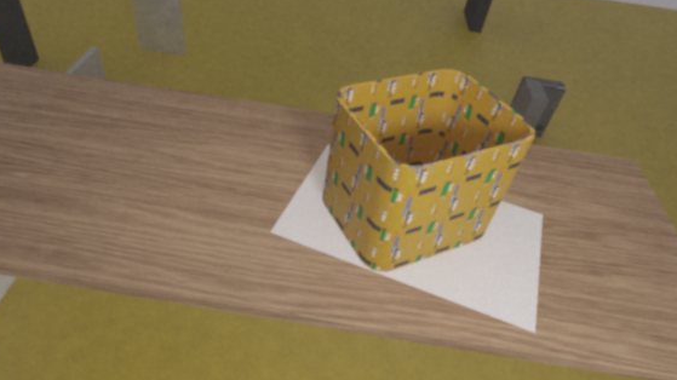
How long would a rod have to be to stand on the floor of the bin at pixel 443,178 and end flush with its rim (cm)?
Approx. 26.1 cm.
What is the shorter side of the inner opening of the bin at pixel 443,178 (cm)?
Approx. 24.3 cm.
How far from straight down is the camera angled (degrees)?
Approx. 47 degrees.
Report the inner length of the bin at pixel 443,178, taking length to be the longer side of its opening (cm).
Approx. 29.7 cm.
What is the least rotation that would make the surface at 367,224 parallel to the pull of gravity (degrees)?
Approx. 0 degrees.
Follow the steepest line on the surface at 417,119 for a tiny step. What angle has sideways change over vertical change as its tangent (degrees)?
Approx. 0 degrees.
